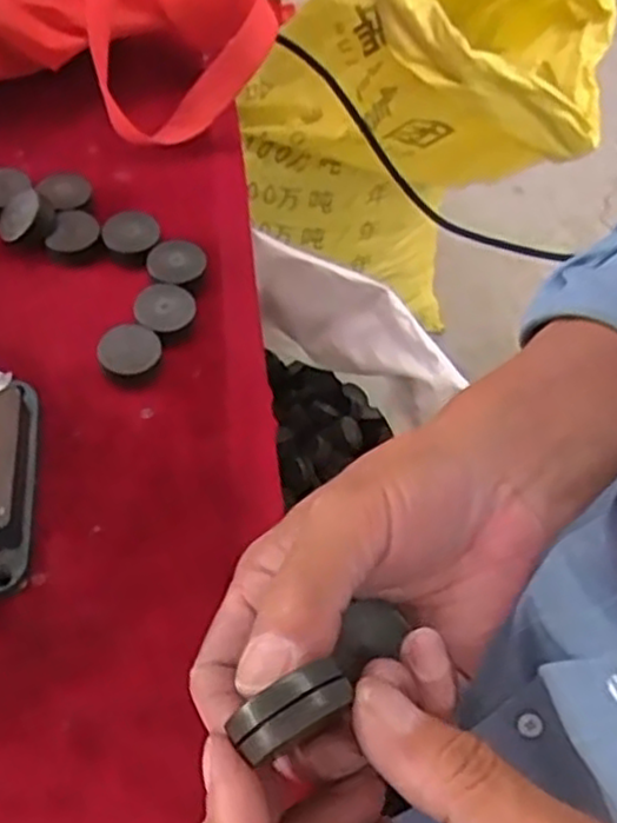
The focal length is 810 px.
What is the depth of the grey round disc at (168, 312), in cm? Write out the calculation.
Opposite edges: (133, 309), (196, 309)
Physical size ≈ 3.5 cm
Size in pixels = 196 - 133 = 63 px
Distance from the camera = focal length × physical size / size in pixels = 810 × 3.5 / 63 = 45.0 cm
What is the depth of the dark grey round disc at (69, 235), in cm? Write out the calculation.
Opposite edges: (45, 238), (99, 238)
Physical size ≈ 3.1 cm
Size in pixels = 99 - 45 = 54 px
Distance from the camera = focal length × physical size / size in pixels = 810 × 3.1 / 54 = 46.5 cm
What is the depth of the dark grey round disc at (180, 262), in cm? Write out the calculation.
Opposite edges: (146, 262), (207, 262)
Physical size ≈ 3.4 cm
Size in pixels = 207 - 146 = 61 px
Distance from the camera = focal length × physical size / size in pixels = 810 × 3.4 / 61 = 45.1 cm
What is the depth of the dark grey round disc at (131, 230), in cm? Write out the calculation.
Opposite edges: (101, 233), (161, 233)
Physical size ≈ 3.5 cm
Size in pixels = 161 - 101 = 60 px
Distance from the camera = focal length × physical size / size in pixels = 810 × 3.5 / 60 = 47.2 cm
